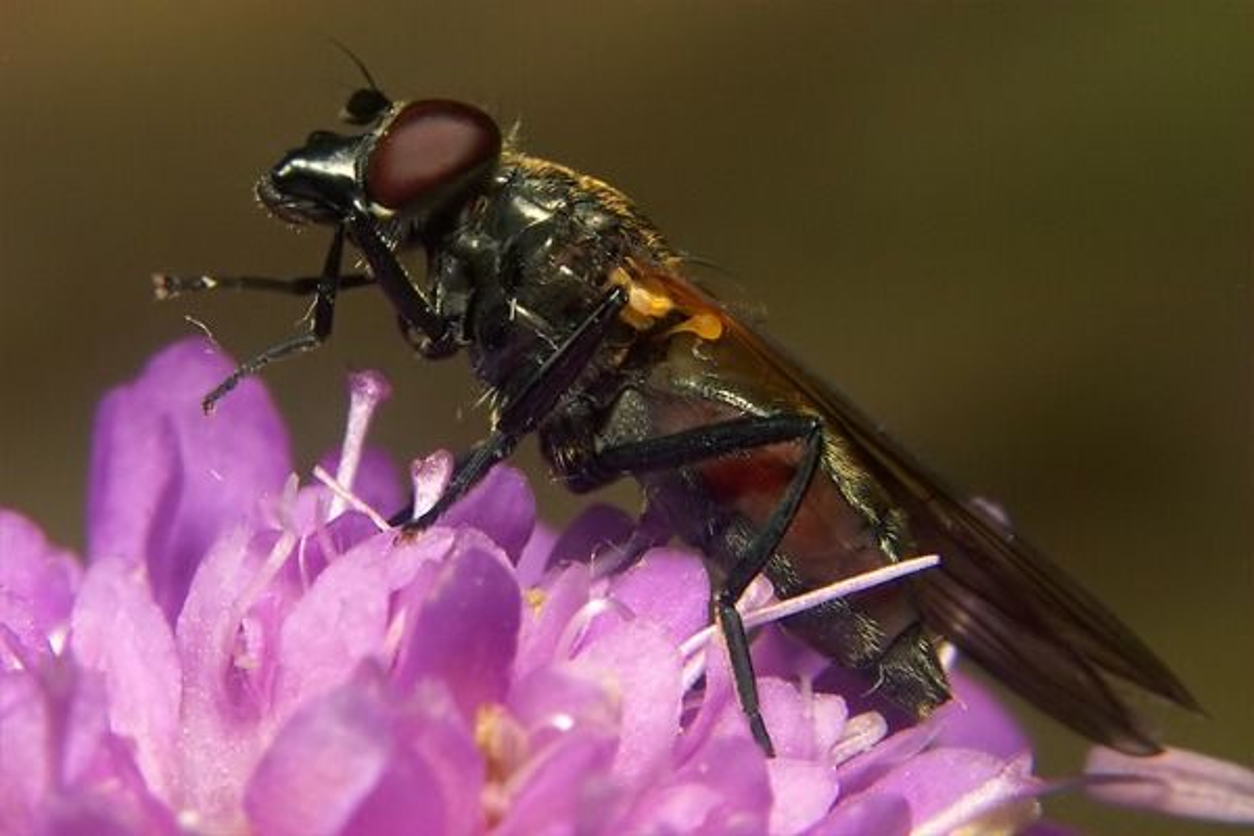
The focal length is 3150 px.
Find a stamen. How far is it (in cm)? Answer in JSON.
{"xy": [816, 598], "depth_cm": 3.6}
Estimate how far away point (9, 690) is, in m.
0.03
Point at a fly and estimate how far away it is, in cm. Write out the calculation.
Location: (684, 416)
Opposite edges: (299, 149), (1152, 742)
Span in the image = √((1152 − 299)² + (742 − 149)²) = 1039 px
Physical span ≈ 1.2 cm
Depth = focal length × physical span / span in the image = 3150 × 1.2 / 1039 = 3.6 cm
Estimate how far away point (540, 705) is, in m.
0.03
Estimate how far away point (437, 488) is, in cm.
3.6
